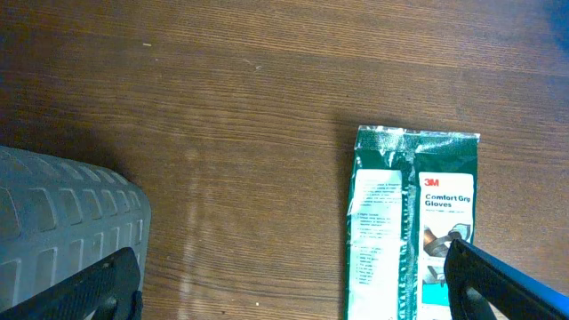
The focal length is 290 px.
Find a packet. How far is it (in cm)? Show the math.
Pixel: (413, 172)
Edge pixels: (348, 222), (473, 229)
Span in pixels = √((473 − 348)² + (229 − 222)²) = 125 px
Actual span ≈ 13.0 cm
Distance = focal length × actual span / span in pixels = 290 × 13.0 / 125 = 30.2 cm
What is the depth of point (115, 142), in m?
0.319
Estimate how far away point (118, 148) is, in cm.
31.8
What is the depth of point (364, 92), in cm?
31.8
